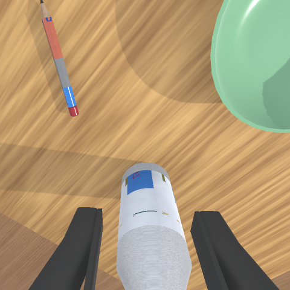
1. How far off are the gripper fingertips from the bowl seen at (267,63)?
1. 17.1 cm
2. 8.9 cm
1
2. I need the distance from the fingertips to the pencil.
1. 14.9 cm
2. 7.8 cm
1
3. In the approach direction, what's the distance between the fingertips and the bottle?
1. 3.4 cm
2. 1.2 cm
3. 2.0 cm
1
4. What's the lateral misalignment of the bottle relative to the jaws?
right 0.7 cm
